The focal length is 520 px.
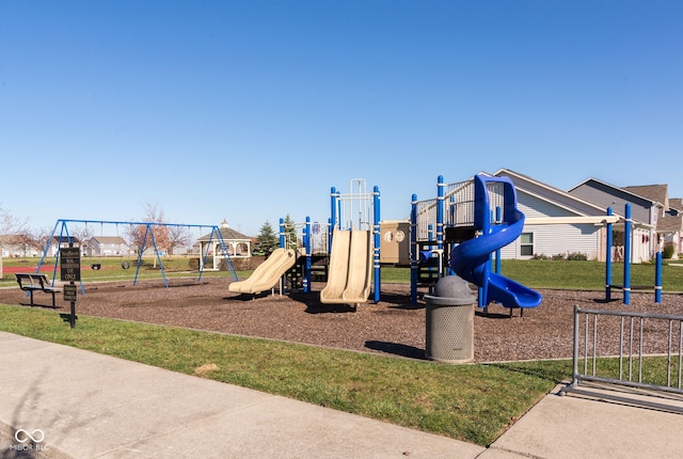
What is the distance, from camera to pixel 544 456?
386cm

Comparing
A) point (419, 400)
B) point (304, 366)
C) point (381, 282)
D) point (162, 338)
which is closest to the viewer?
point (419, 400)

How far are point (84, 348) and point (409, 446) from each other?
630cm

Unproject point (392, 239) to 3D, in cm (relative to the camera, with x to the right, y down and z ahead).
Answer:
(140, 28, 1436)

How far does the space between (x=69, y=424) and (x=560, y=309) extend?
11289 mm

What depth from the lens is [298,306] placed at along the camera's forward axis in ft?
45.3

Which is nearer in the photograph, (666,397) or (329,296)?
(666,397)

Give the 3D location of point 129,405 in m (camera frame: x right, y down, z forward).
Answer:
(-2.14, 1.78, 5.25)

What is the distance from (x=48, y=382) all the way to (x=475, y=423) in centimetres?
494

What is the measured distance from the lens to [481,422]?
456 cm

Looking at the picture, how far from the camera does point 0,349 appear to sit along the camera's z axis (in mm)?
8273

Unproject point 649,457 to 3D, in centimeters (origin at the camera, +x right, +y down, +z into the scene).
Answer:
(225, 167, 380)

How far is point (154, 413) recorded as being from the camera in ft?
16.3

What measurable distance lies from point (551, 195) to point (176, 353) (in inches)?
1165

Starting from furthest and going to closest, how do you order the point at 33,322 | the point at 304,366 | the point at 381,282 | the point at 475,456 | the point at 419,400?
the point at 381,282
the point at 33,322
the point at 304,366
the point at 419,400
the point at 475,456

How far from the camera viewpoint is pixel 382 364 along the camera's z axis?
22.3 ft

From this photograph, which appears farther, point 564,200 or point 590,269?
point 564,200

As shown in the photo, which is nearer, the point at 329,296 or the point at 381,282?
the point at 329,296

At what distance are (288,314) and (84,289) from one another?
12.4m

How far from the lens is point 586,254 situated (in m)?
30.8

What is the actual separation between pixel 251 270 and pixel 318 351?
94.0 feet

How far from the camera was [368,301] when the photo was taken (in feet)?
48.3

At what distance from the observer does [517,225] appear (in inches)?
440
